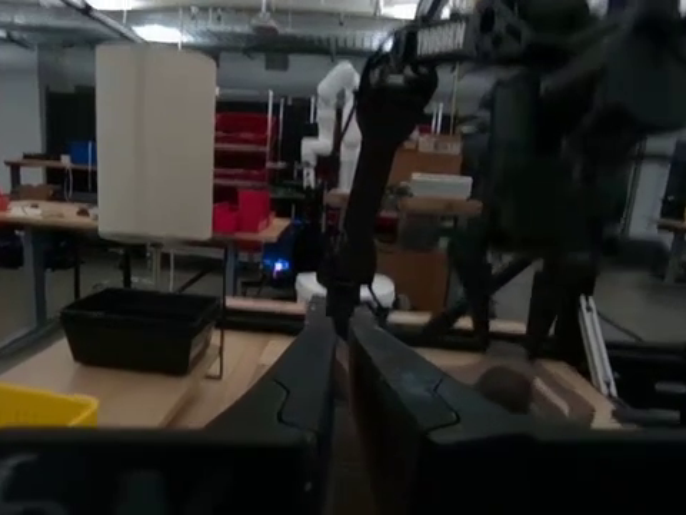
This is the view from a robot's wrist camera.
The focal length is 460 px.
camera-nearest of the spot at pixel [2, 172] and the black basket near [139, 329] ... black basket near [139, 329]
distance the spot at pixel [287, 198] to the black basket near [139, 329] (m) ... 2.72
camera depth of the spot at pixel [450, 46] (m) ... 0.46
